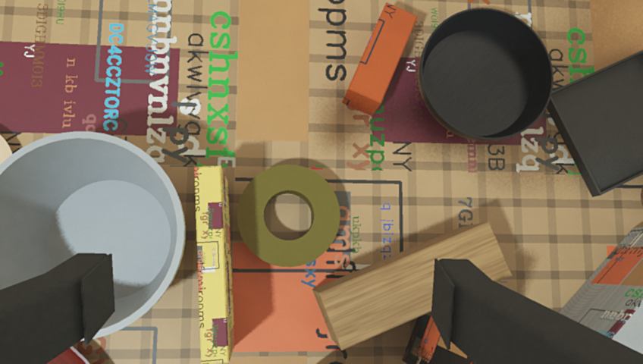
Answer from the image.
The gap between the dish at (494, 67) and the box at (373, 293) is 5.6cm.
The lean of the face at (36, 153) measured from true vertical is 5 degrees.
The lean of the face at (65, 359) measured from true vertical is 61 degrees.
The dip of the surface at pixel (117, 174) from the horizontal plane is 72 degrees.
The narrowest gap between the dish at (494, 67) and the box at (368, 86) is 1.2cm.
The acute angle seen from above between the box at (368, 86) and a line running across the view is 67 degrees.
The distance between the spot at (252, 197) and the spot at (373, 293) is 9.7cm.
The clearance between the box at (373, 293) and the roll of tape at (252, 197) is 1.7cm.
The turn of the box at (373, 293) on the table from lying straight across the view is 22 degrees.
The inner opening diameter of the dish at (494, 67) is 8.9cm.
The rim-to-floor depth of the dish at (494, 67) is 2.1cm.
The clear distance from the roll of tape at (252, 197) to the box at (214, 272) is 0.6cm.
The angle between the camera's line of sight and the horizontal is 80 degrees.
